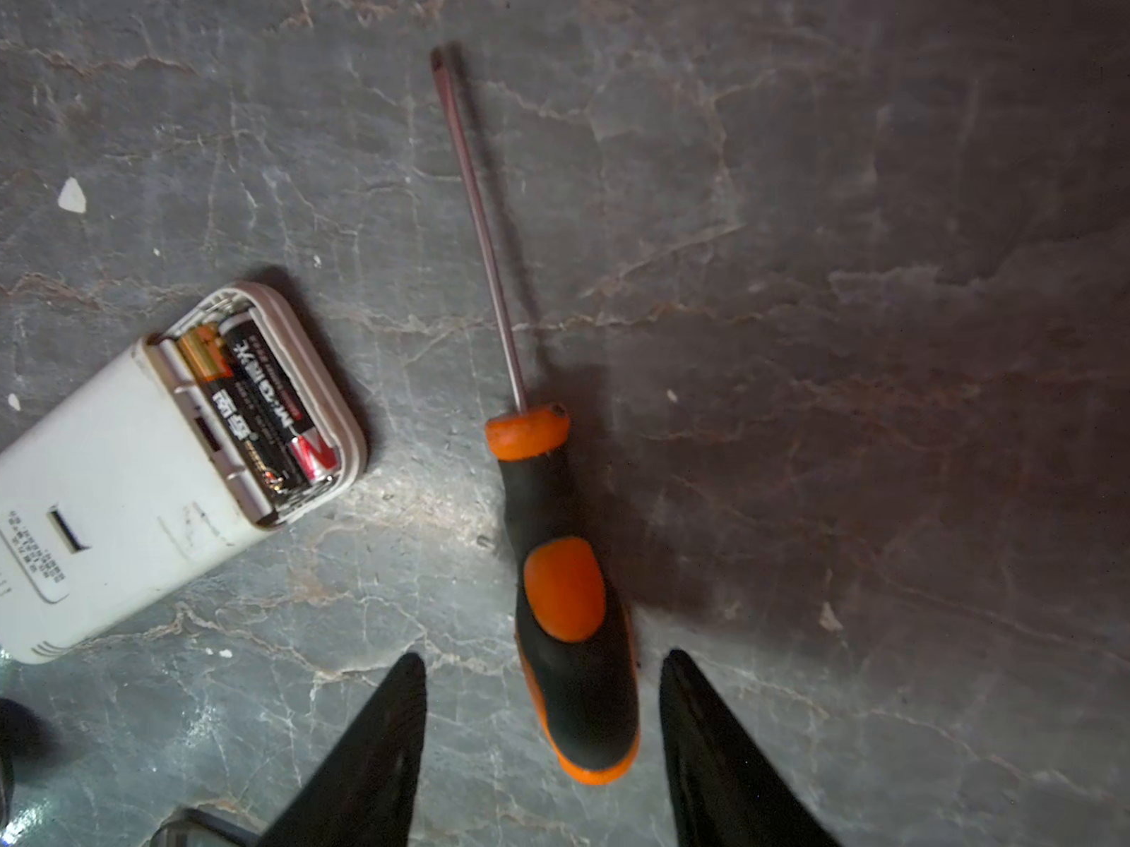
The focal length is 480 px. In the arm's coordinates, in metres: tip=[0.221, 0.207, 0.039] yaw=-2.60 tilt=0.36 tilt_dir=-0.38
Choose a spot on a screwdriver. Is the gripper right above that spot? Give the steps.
Screwdriver: pixel (564, 586)
Spot straight below the gripper: (538, 660)
Error right in the image: about 0.006 m
Error up in the image: about 0.015 m
Image right, in the arm's axes = (cos(yaw), sin(yaw)) = (cos(-2.60), sin(-2.60)) = (-0.857, -0.516)
Image up, in the arm's axes = (-sin(yaw), cos(yaw)) = (0.516, -0.857)
Move = error right * image right + error up * image up = 0.006 * (-0.857, -0.516) + 0.015 * (0.516, -0.857) = (0.003, -0.016) m
Target = tip + move = (0.221, 0.207) + (0.003, -0.016) = (0.224, 0.191) m
Distance to move = sqrt(0.003^2 + (-0.016)^2) = 0.016 m
Lined up (within 0.02 m)? 0.016 < 0.02, so yes
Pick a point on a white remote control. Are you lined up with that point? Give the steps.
White remote control: pixel (86, 498)
Spot straight below the gripper: (538, 660)
Error right in the image: about -0.122 m
Error up in the image: about 0.023 m
Image right, in the arm's axes = (cos(yaw), sin(yaw)) = (cos(-2.60), sin(-2.60)) = (-0.857, -0.516)
Image up, in the arm's axes = (-sin(yaw), cos(yaw)) = (0.516, -0.857)
Move = error right * image right + error up * image up = -0.122 * (-0.857, -0.516) + 0.023 * (0.516, -0.857) = (0.116, 0.043) m
Target = tip + move = (0.221, 0.207) + (0.116, 0.043) = (0.337, 0.250) m
Distance to move = sqrt(0.116^2 + 0.043^2) = 0.124 m
Lined up (within 0.02 m)? 0.124 >= 0.02, so no
